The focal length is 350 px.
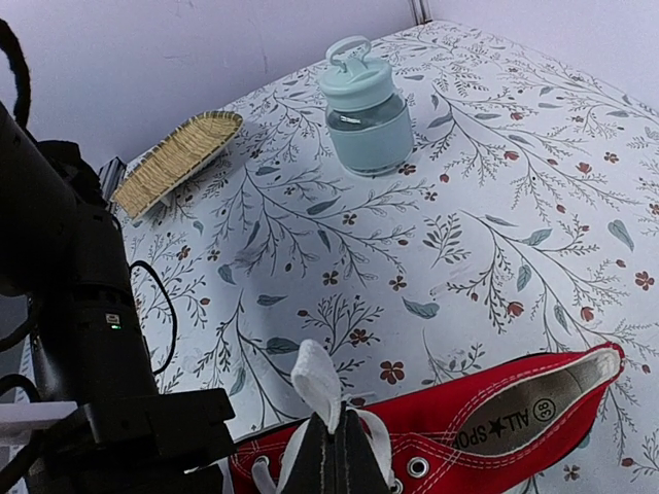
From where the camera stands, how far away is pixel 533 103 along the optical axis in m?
0.344

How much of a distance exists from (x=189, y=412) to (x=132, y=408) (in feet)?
0.080

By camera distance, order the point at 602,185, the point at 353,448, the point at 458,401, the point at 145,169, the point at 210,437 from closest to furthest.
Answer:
1. the point at 353,448
2. the point at 210,437
3. the point at 458,401
4. the point at 602,185
5. the point at 145,169

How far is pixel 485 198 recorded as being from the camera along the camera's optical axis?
28.0 centimetres

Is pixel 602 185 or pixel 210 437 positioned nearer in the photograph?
pixel 210 437

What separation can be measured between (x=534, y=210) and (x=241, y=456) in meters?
0.277

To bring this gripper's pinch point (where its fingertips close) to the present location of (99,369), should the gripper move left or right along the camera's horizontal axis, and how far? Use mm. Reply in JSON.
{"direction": "left", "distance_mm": 89}

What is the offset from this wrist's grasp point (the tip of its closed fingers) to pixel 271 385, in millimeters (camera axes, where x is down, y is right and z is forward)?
(48, -44, 139)

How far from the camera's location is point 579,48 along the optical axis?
1.143ft

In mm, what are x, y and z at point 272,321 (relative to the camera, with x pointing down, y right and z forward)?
(60, -46, 267)

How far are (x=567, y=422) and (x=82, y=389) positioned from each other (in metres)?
0.195

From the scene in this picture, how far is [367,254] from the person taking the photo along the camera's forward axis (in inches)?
11.09

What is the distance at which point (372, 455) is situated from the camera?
0.069m

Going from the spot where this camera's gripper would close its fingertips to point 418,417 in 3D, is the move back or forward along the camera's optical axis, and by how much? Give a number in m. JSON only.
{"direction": "forward", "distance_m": 0.052}

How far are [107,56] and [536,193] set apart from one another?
719mm

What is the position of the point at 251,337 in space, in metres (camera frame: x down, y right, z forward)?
(0.073, -0.062, 0.264)

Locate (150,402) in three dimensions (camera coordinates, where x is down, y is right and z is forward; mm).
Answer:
(51, -58, 94)

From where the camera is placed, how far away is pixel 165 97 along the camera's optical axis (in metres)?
0.609

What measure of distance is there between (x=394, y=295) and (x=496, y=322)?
0.248ft

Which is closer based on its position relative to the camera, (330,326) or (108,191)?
(330,326)

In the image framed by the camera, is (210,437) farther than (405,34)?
No

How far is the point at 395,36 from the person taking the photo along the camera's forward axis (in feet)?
1.940

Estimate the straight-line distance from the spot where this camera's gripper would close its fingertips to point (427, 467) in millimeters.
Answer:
67

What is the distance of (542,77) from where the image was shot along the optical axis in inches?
14.70

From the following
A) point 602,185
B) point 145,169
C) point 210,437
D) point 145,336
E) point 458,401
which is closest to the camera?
point 210,437

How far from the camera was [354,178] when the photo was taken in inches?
13.62

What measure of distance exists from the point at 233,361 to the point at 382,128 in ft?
0.754
